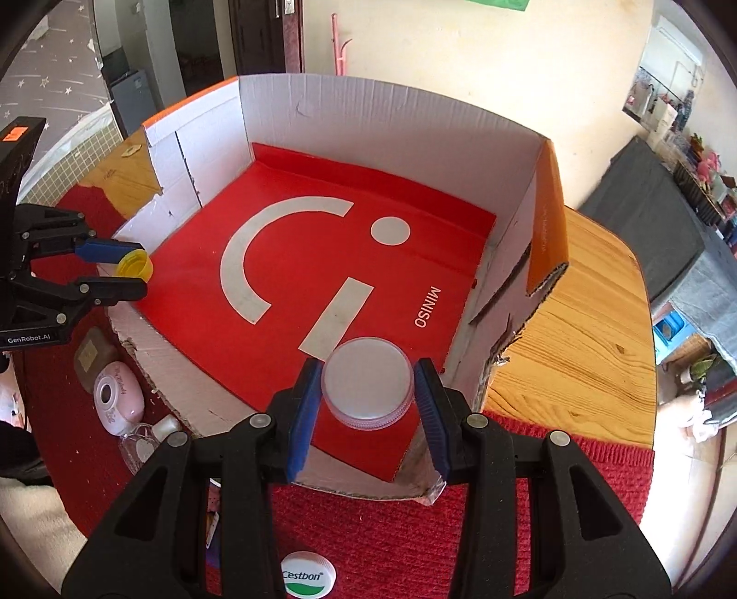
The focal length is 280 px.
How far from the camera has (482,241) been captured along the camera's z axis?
203mm

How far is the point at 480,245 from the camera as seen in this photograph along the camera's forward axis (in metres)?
0.201

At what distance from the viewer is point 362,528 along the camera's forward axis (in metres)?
0.110

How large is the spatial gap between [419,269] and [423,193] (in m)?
0.062

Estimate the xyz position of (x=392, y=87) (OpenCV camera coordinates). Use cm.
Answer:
(1.7, -13.4, 14.9)

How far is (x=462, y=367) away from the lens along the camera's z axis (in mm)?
152

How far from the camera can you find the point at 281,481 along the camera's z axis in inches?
2.48

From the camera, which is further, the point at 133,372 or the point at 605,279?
the point at 605,279

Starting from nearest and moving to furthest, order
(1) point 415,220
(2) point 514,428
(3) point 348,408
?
1. (3) point 348,408
2. (2) point 514,428
3. (1) point 415,220

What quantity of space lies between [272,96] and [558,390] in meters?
0.311

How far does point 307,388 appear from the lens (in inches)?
3.84

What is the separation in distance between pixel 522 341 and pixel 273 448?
170 millimetres

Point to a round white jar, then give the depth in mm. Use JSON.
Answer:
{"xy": [367, 388], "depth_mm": 107}

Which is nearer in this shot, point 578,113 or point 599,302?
point 599,302

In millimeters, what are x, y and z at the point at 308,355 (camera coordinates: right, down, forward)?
(-33, 35, 158)

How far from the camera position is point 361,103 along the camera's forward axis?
167 mm

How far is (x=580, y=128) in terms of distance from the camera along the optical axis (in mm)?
678

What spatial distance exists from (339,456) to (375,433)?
0.074 ft
